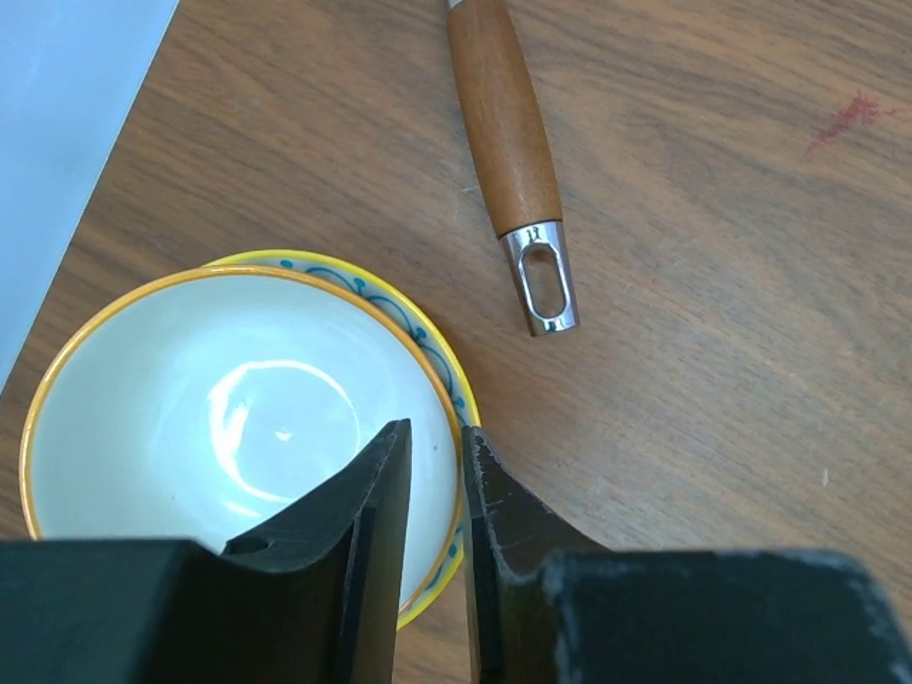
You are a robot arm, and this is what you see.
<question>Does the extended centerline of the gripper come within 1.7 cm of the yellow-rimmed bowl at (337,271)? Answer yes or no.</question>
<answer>No</answer>
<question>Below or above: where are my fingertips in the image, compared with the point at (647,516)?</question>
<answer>Above</answer>
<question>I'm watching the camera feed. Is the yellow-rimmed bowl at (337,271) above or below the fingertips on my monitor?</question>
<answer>Above</answer>
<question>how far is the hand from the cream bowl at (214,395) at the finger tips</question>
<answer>Approximately 7.3 cm</answer>
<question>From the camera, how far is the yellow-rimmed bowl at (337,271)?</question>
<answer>Approximately 15.6 cm</answer>
